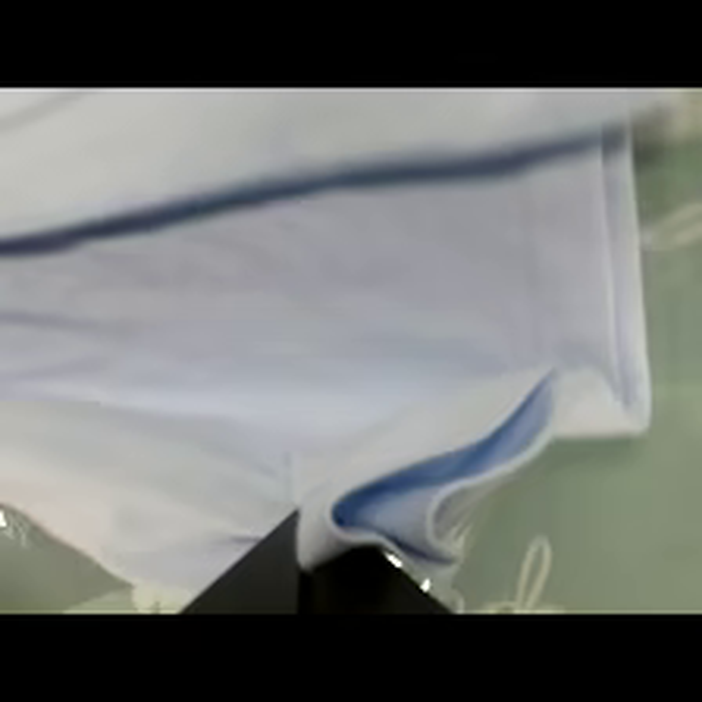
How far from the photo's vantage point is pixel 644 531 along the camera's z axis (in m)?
0.217

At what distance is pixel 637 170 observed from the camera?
185 millimetres

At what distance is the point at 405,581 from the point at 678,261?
4.44 inches

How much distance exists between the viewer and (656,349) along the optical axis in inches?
7.79

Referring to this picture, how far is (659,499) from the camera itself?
8.29 inches

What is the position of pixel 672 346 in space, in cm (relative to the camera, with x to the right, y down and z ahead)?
(9.9, -1.2, 19.5)

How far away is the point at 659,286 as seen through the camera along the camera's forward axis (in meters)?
0.192

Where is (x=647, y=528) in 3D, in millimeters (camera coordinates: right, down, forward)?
(102, 41, 216)

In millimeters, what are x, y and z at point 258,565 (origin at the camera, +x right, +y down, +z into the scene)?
(-10, 37, 151)

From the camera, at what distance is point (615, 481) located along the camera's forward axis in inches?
8.50

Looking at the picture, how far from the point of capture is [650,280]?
193 millimetres

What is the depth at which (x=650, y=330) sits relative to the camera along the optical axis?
0.648 feet

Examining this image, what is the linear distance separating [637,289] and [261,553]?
0.409ft

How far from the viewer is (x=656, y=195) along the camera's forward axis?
0.185 m
